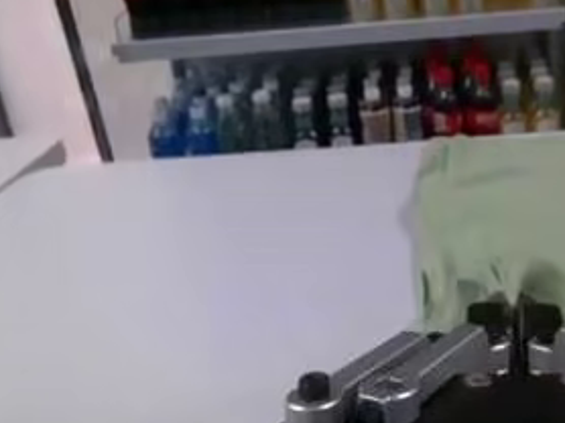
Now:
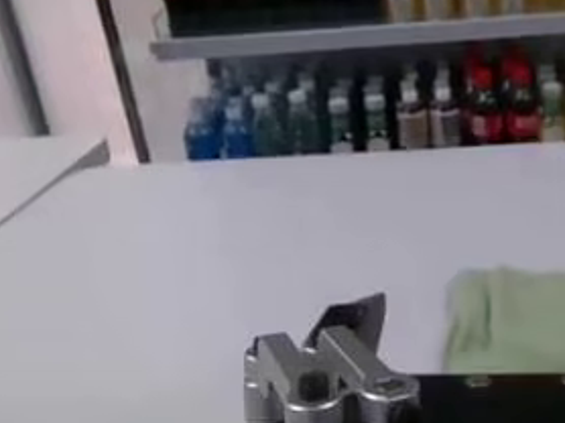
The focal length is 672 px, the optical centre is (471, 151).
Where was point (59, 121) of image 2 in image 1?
[22, 123]
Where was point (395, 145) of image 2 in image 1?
[359, 141]
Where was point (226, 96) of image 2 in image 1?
[190, 97]
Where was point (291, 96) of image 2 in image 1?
[255, 96]
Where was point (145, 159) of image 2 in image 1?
[108, 159]
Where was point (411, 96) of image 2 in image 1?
[374, 94]
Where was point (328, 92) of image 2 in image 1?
[292, 92]
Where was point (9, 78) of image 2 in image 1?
out of view
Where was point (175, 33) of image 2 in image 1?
[137, 35]
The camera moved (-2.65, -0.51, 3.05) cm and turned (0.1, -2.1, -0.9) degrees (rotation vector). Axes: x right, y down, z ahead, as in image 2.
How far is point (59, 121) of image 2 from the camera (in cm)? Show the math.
In image 1: (22, 123)
Lens distortion: too large to triangulate
Estimated depth ≈ 210.0 cm
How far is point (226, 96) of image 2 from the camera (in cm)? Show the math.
In image 1: (190, 97)
Lens distortion: small
Without the rotation = (190, 97) rotated by (-0.1, 2.1, 0.9) degrees = (219, 95)
Shift in x = 219 - 226 = -7 px, too small to triangulate
Estimated depth ≈ 146.6 cm
